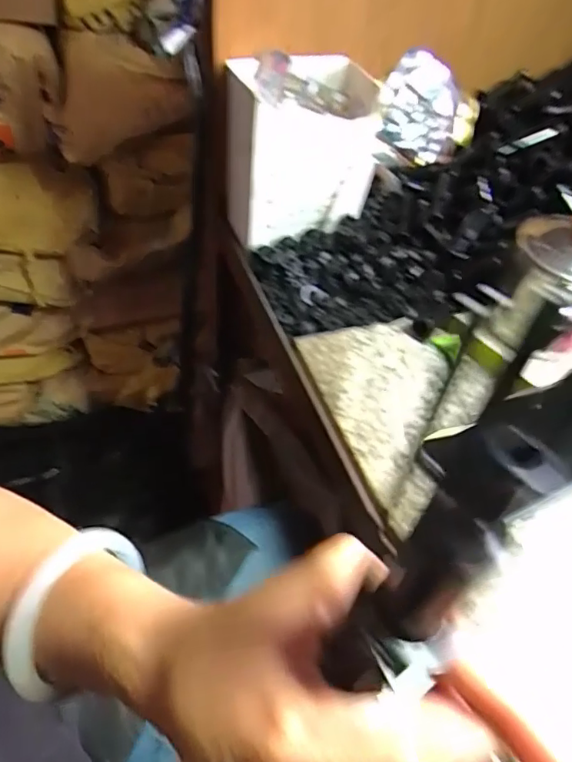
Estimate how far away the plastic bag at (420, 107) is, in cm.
57.2
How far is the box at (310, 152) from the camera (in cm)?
51.6
